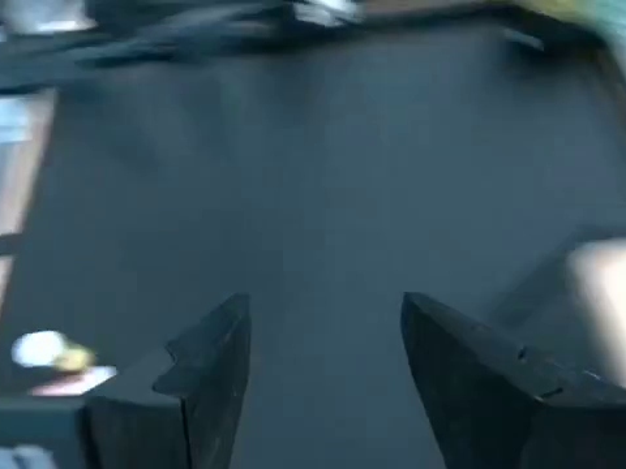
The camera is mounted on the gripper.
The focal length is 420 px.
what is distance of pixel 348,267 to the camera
42.0 cm
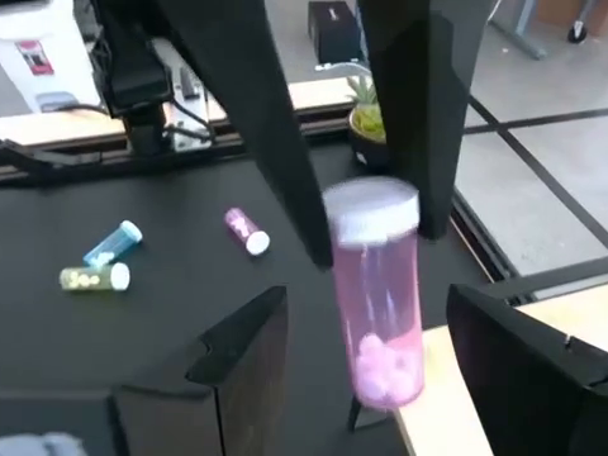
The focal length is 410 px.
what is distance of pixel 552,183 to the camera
183.8 cm
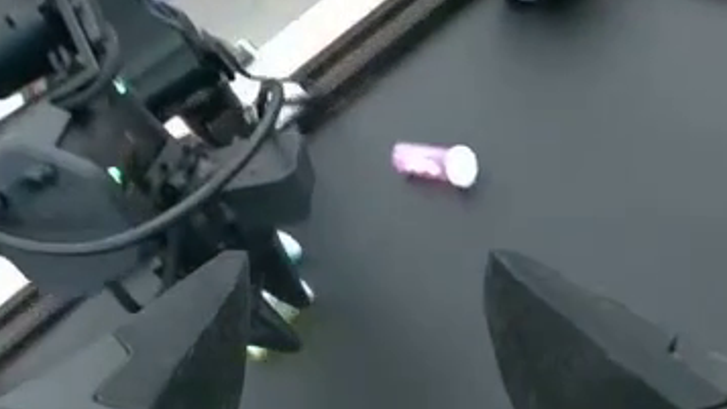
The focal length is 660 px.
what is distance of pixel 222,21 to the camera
296.7 cm
